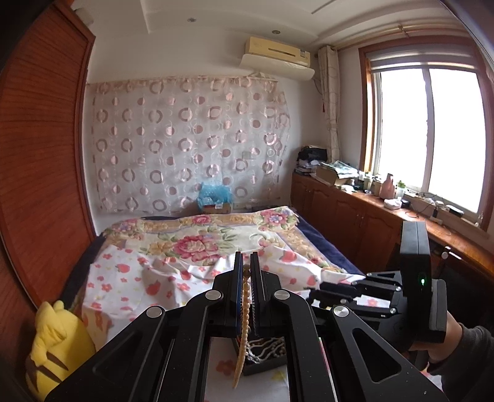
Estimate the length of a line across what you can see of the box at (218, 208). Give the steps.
Actual size ≈ 30.4 cm
Edges: (202, 208), (231, 208)
Size in pixels = 231 − 202 = 29 px
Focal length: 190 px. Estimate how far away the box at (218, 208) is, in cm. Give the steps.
Depth = focal length × actual size / size in pixels = 190 × 30.4 / 29 = 199.2 cm
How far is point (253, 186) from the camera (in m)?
2.186
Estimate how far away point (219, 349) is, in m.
0.280
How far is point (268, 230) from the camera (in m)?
1.319
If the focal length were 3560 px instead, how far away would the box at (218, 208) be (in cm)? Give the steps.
Depth = focal length × actual size / size in pixels = 3560 × 30.4 / 29 = 3731.9 cm
